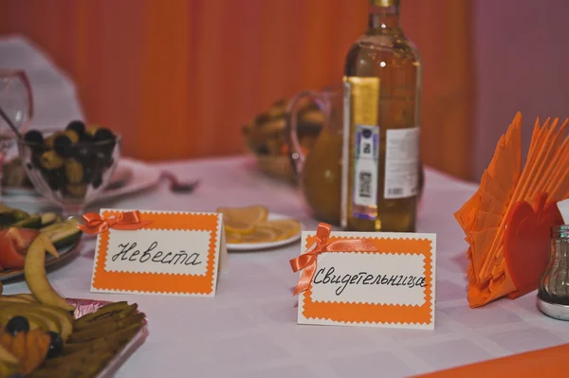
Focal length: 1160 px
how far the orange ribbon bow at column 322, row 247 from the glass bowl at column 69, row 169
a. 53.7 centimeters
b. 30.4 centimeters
b. 30.4 centimeters
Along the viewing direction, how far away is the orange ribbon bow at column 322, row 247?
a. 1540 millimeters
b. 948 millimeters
b. 948 millimeters
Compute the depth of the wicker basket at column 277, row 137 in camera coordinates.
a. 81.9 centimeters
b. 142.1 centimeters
b. 142.1 centimeters
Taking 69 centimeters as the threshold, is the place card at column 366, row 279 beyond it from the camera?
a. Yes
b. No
a. Yes
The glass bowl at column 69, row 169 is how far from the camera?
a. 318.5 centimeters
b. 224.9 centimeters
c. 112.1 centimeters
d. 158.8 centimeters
c. 112.1 centimeters
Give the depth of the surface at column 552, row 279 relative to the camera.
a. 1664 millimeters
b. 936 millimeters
b. 936 millimeters
